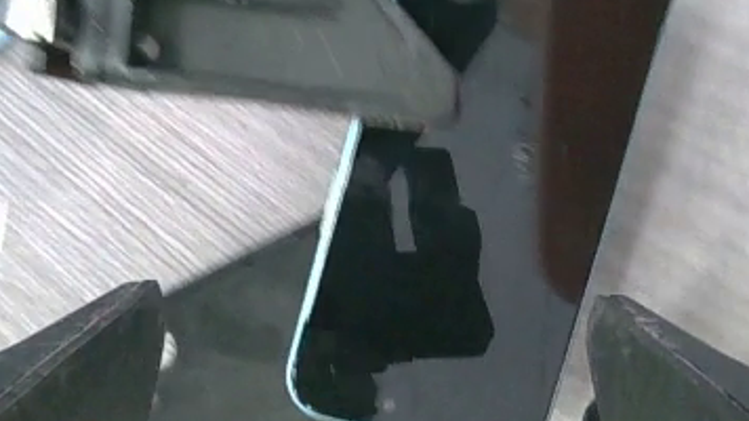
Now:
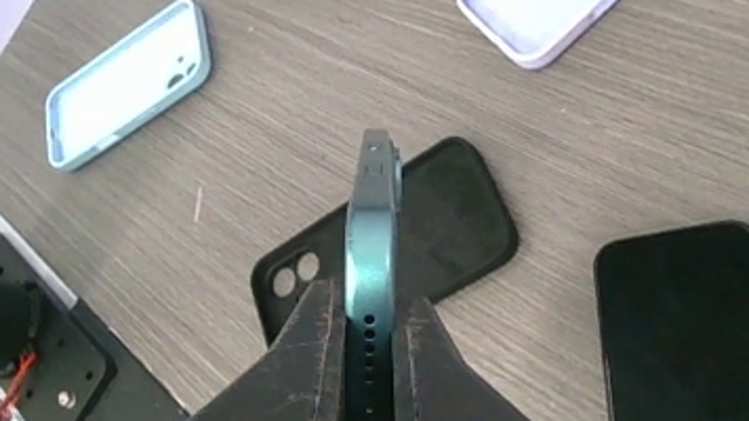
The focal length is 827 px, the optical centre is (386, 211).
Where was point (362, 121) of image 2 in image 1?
[235, 130]
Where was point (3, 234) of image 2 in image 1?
out of view
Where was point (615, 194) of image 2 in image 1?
hidden
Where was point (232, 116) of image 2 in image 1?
[50, 98]
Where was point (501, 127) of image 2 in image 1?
hidden
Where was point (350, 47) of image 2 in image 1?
hidden
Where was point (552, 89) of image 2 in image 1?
hidden
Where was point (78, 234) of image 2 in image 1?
out of view
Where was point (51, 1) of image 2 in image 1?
out of view
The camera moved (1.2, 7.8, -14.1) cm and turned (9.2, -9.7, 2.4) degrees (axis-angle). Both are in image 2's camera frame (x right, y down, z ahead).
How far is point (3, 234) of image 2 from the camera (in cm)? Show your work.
In image 1: out of view, so can't triangulate
Depth ≈ 62.2 cm
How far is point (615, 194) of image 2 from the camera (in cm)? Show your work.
In image 1: hidden, so can't triangulate
Depth ≈ 38.5 cm
